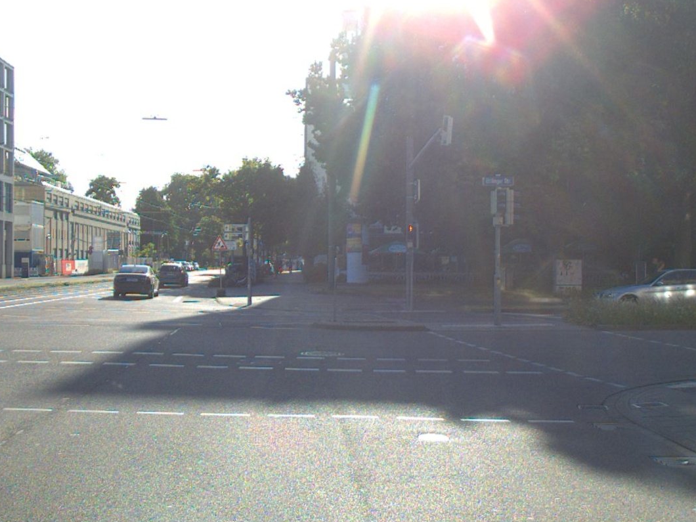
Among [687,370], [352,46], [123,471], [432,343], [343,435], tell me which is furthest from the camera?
[352,46]

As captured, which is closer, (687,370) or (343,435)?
(343,435)

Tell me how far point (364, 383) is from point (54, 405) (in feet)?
14.8

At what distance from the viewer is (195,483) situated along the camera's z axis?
25.3 ft

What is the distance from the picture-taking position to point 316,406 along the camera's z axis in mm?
12056

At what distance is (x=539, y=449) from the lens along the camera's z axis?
9584 mm

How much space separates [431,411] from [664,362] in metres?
7.31

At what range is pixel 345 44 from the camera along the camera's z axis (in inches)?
2013

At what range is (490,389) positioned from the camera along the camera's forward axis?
14181 mm

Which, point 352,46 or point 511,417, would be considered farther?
point 352,46

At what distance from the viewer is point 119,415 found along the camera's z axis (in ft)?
35.8

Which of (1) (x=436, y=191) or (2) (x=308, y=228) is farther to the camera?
(2) (x=308, y=228)

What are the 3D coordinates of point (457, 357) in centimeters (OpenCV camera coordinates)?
(190, 160, 1842)

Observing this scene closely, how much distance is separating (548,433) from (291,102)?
4392 cm

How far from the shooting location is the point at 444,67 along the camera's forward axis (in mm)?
50788

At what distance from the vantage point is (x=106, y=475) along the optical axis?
25.9 ft

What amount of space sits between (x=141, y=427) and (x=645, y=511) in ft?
16.9

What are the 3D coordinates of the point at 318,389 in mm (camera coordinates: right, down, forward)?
(-384, 1595, 13852)

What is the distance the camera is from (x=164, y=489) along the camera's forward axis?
7.48 meters

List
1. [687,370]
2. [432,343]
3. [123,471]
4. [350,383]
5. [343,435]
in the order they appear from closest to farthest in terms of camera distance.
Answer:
[123,471]
[343,435]
[350,383]
[687,370]
[432,343]

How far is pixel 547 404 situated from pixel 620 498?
17.0 feet

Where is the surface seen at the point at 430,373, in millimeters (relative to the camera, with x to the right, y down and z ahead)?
(1227, 1612, 15864)

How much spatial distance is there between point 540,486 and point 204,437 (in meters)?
3.21
